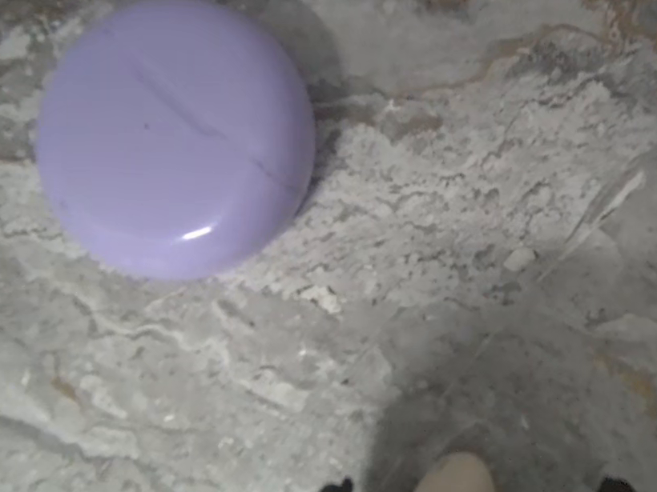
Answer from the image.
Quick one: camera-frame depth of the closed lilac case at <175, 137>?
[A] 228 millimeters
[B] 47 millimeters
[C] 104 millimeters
[C] 104 millimeters
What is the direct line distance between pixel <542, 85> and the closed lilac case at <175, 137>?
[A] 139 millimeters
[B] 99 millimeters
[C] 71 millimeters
[C] 71 millimeters
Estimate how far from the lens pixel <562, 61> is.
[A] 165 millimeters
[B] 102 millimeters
[B] 102 millimeters
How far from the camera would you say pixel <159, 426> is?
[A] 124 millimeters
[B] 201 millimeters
[A] 124 millimeters
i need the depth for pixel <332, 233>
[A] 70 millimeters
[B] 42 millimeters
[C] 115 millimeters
[C] 115 millimeters
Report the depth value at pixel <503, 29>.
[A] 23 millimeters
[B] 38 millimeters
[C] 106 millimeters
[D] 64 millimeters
[C] 106 millimeters
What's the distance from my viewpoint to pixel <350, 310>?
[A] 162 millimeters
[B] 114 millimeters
[B] 114 millimeters
